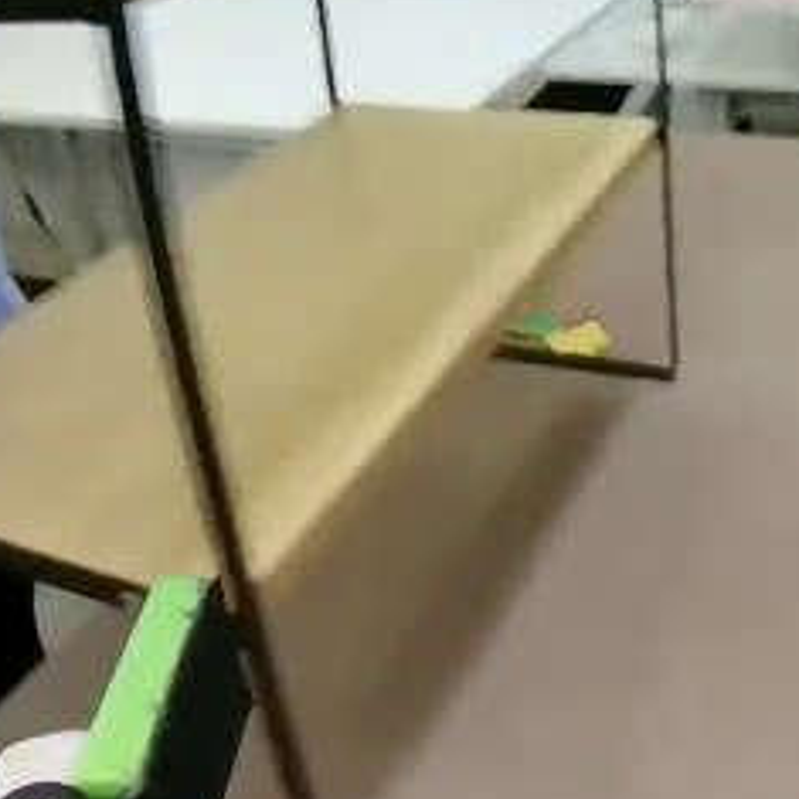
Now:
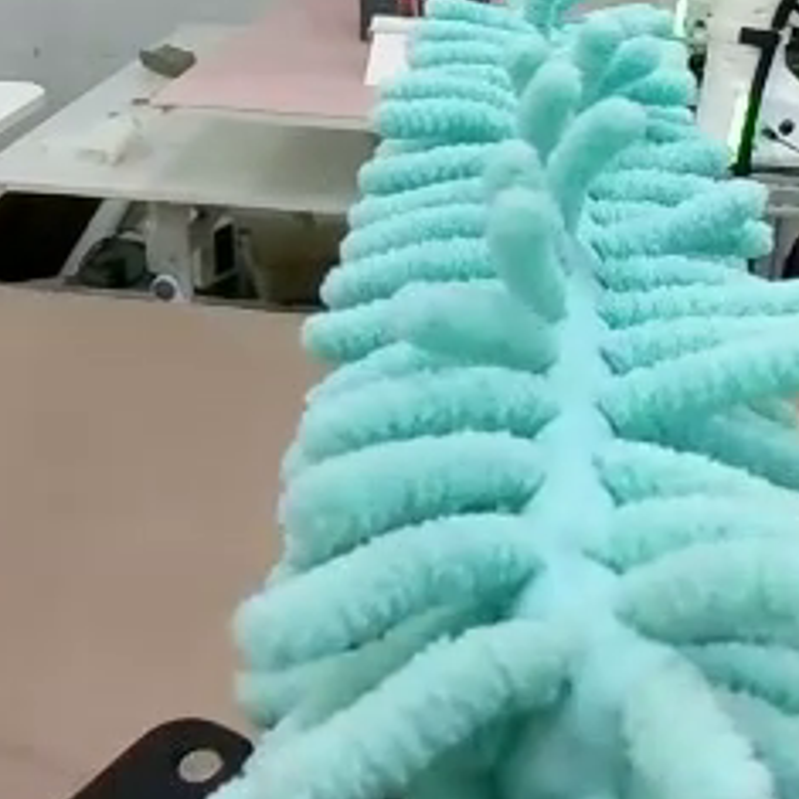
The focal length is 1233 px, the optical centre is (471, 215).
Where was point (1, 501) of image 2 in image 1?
[678, 255]
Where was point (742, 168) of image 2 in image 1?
out of view
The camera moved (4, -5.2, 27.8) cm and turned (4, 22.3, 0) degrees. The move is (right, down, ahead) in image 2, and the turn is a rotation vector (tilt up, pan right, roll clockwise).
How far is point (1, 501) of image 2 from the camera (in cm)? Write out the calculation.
Match in image 1: (678, 255)
Lens distortion: too large to triangulate
Depth by eye ≈ 56.3 cm
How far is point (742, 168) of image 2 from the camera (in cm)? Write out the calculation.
Match in image 1: out of view, so can't triangulate
Depth by eye ≈ 158.4 cm
